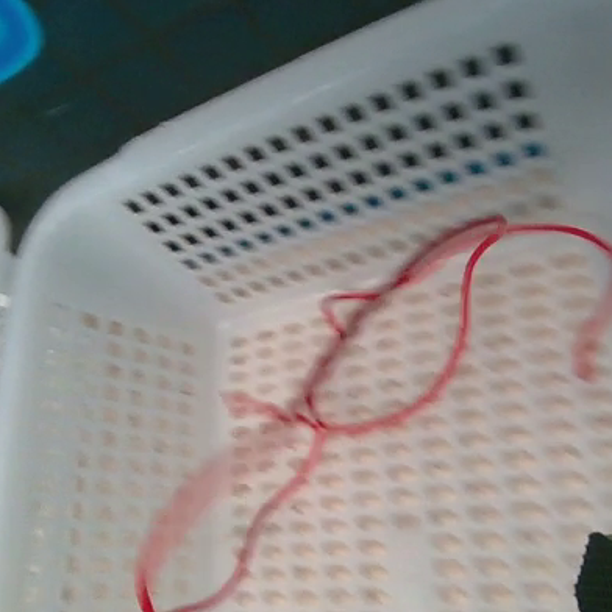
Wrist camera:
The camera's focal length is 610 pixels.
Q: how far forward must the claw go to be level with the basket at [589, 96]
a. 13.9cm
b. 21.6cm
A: a.
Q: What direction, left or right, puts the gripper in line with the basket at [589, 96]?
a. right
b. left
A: a.
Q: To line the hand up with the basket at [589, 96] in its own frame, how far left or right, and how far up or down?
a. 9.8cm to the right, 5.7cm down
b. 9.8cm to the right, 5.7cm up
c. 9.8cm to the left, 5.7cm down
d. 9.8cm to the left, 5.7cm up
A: b.
